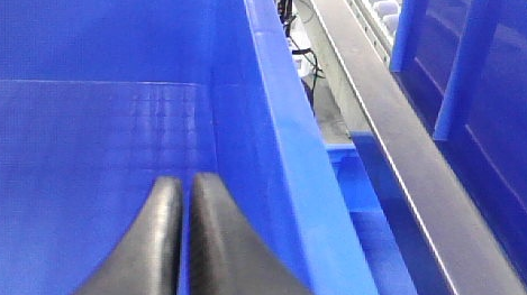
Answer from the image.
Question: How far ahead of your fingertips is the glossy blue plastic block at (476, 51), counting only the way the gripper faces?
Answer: Ignoring sideways offset, the glossy blue plastic block at (476, 51) is ahead of the fingertips along the gripper's axis by 249 mm.

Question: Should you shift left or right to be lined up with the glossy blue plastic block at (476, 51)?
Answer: To grasp the glossy blue plastic block at (476, 51), the jaws have to slide right.

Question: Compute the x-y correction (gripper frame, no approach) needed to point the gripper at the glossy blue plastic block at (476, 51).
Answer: The sideways and vertical offset from the gripper's axis to the glossy blue plastic block at (476, 51) is 197 mm to the right and 51 mm down.

